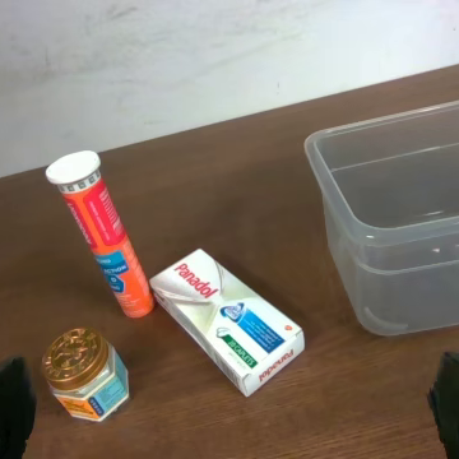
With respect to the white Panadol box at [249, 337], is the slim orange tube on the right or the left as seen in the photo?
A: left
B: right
A
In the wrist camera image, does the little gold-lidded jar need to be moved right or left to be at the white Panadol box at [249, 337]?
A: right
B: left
A
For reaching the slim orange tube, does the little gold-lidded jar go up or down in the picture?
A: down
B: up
B
